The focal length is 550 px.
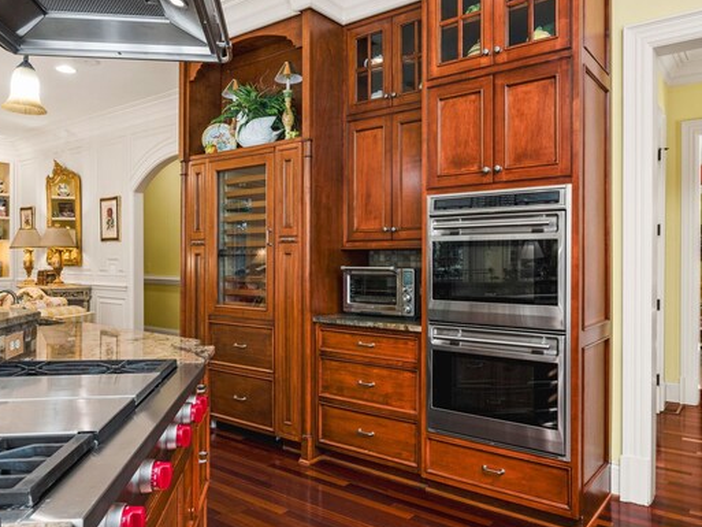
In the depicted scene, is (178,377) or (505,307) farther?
(505,307)

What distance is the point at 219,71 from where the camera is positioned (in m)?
4.25

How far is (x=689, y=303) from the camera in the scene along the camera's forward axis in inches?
181

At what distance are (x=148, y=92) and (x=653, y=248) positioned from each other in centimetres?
476

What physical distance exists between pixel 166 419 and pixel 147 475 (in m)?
0.17

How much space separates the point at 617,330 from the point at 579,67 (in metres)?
1.34

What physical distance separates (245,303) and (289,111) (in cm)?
128

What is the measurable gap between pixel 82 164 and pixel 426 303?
216 inches

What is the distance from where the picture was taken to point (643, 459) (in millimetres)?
2795

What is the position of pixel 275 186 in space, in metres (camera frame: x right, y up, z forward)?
(-0.47, 0.48, 3.46)

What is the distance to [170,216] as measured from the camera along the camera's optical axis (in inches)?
295

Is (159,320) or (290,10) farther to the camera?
(159,320)

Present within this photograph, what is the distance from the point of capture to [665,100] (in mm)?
4540

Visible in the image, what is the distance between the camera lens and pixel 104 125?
252 inches

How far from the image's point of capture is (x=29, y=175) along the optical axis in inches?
293

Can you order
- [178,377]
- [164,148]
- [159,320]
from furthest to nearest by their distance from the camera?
[159,320], [164,148], [178,377]

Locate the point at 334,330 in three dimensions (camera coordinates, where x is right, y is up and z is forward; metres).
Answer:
(-0.10, -0.40, 3.29)

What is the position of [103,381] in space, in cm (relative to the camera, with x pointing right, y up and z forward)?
(-63, -30, 142)

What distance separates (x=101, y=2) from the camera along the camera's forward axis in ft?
4.50

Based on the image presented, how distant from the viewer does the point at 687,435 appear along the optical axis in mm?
3811

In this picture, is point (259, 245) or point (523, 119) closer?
point (523, 119)

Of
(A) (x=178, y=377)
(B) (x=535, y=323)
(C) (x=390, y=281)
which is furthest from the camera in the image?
(C) (x=390, y=281)

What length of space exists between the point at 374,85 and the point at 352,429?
6.90 ft
